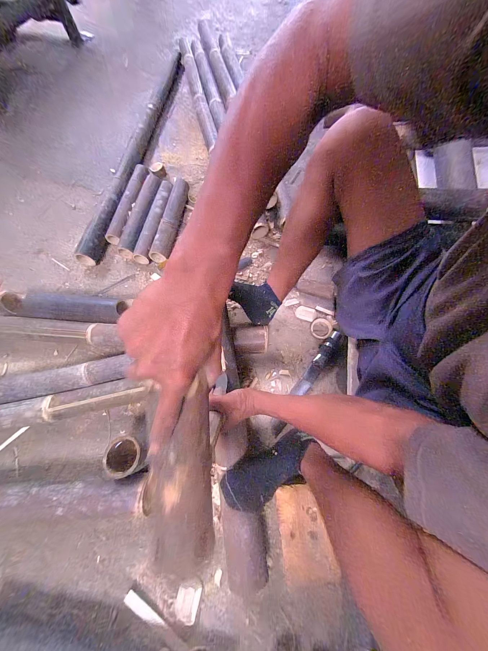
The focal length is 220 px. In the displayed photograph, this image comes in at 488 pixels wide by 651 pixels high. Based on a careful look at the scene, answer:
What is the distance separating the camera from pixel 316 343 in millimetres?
652

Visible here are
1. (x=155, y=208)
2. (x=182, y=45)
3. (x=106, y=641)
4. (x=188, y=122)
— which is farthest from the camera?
(x=182, y=45)

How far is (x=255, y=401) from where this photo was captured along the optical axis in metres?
0.406

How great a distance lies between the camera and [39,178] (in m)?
0.916

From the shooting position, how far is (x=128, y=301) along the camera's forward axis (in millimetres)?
639

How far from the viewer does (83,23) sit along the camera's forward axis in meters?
1.239

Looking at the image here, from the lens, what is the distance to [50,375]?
0.553 metres

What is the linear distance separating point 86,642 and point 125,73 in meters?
2.367

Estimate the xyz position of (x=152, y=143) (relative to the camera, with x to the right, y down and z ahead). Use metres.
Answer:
(-0.411, -0.814, 0.973)

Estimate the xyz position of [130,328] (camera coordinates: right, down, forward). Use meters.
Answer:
(-0.099, 0.003, 0.189)

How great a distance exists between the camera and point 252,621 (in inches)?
17.03

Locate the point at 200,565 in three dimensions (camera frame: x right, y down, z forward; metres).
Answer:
(-0.094, 0.520, 0.470)

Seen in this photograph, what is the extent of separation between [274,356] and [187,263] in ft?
1.639

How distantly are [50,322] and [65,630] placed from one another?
65.1 centimetres

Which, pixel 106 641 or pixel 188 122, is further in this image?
pixel 188 122

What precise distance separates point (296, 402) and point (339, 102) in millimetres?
385

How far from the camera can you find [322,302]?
0.695 metres

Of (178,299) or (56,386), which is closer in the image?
(178,299)

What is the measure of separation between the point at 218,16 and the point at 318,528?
9.069ft

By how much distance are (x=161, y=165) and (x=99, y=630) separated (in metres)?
1.363

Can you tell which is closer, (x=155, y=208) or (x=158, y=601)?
(x=158, y=601)

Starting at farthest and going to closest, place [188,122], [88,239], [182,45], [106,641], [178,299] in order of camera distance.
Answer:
[182,45] → [188,122] → [88,239] → [106,641] → [178,299]

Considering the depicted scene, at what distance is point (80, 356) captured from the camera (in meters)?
0.638
